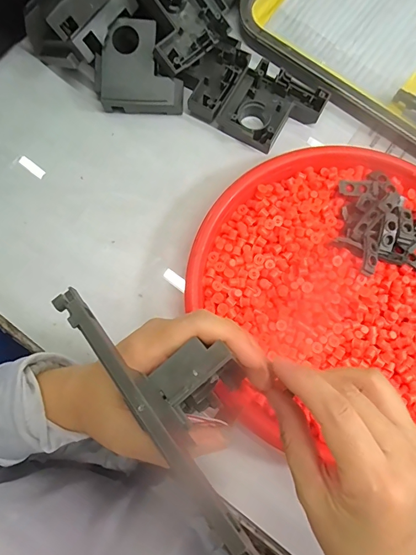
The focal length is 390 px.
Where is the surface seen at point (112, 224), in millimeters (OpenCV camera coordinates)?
(-87, -48, 350)

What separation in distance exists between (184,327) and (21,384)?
0.118 metres

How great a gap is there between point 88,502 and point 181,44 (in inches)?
15.56

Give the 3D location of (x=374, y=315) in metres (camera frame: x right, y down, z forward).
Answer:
(0.137, 0.031, 0.317)

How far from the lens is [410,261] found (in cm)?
32.7

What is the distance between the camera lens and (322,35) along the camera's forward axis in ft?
1.293

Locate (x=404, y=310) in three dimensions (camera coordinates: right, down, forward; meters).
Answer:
(0.164, 0.028, 0.323)

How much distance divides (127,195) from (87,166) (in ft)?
0.154

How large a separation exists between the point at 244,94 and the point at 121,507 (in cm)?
36.8

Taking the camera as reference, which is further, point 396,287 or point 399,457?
point 396,287

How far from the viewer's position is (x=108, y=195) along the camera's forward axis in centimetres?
35.7

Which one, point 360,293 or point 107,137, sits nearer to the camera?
point 360,293

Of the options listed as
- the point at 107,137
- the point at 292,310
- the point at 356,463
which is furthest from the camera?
the point at 107,137

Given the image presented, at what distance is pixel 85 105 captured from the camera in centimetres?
37.6

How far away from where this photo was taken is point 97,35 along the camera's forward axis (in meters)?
0.337

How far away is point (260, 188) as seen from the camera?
33.5 centimetres

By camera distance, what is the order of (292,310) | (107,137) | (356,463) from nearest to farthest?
(356,463)
(292,310)
(107,137)

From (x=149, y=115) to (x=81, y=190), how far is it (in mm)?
100

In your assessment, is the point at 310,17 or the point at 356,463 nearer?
the point at 356,463

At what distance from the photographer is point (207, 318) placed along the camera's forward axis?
19.7cm

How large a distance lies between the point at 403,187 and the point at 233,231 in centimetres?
15.7

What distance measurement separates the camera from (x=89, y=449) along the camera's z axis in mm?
395

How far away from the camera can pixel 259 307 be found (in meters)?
0.310
